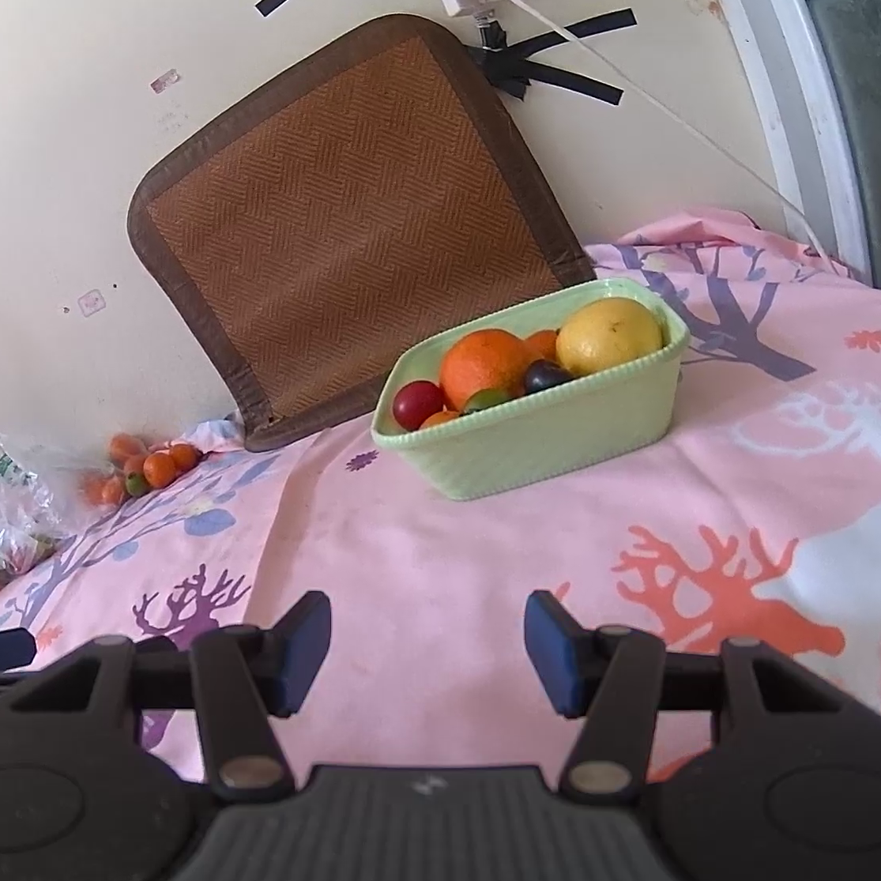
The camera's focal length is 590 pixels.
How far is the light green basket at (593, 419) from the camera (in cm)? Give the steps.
Actual span ≈ 16.2 cm
Edges: (374, 442), (689, 341)
Span in the image = √((689 - 374)² + (442 - 341)²) = 331 px
Depth = focal length · actual span / span in the image = 590 · 16.2 / 331 = 28.9 cm
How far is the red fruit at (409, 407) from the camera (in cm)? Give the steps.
Actual span ≈ 2.9 cm
Edges: (395, 419), (437, 387)
Span in the image = √((437 - 395)² + (419 - 387)²) = 53 px
Depth = focal length · actual span / span in the image = 590 · 2.9 / 53 = 32.3 cm
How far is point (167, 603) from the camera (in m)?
0.35
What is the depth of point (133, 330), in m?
0.60
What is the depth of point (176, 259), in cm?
55.0
